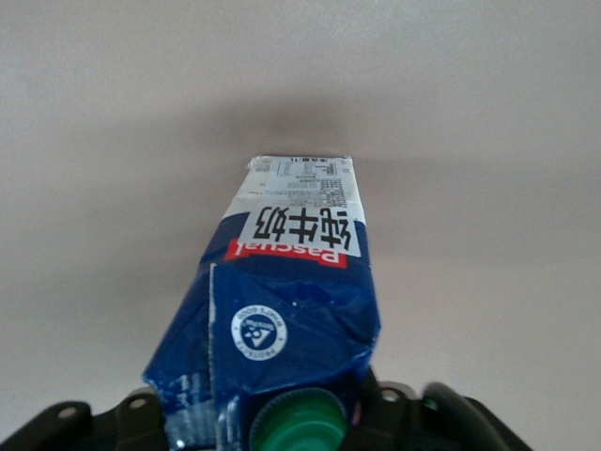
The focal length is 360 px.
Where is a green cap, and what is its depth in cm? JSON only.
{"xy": [305, 418], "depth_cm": 10.3}
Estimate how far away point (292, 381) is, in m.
0.104
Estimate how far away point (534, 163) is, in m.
0.267
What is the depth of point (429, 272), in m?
0.312
